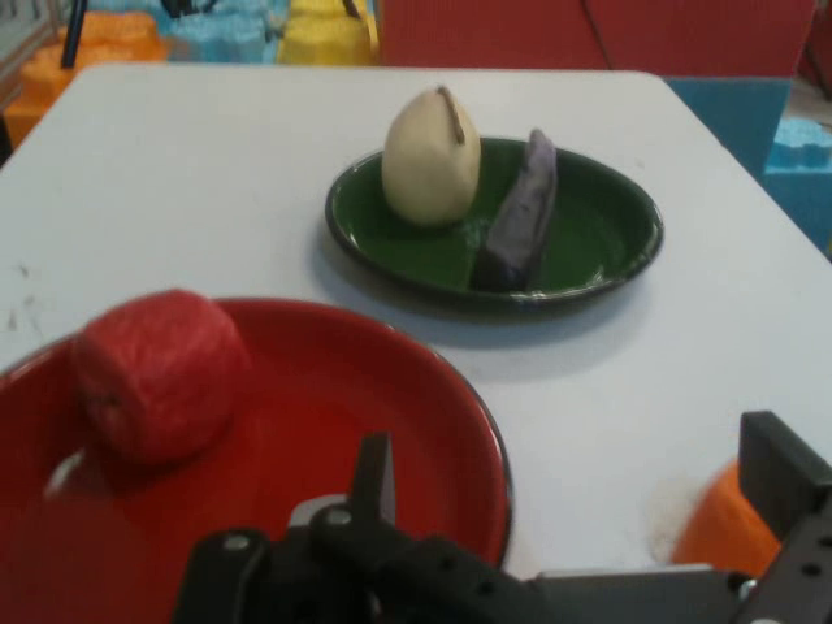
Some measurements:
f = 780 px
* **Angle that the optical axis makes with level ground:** 36 deg
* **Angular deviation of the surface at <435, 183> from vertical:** 4 deg
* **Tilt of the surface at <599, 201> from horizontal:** 48 deg
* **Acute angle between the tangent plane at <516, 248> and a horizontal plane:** 7 deg
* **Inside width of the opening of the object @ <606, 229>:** 20.3 cm
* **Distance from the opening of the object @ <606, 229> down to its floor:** 3.0 cm
